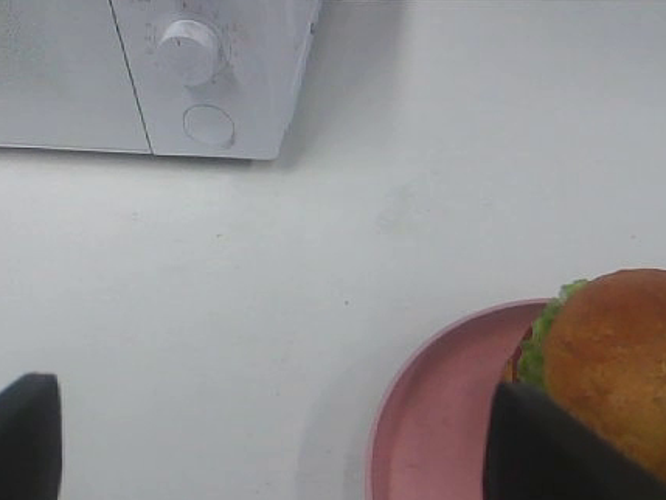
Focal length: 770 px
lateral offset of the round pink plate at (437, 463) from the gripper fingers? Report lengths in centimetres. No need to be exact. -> 8 cm to the right
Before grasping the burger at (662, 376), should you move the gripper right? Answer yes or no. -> yes
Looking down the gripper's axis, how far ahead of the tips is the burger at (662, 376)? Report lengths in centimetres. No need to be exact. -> approx. 16 cm
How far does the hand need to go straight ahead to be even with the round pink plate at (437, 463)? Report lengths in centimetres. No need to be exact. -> approx. 22 cm
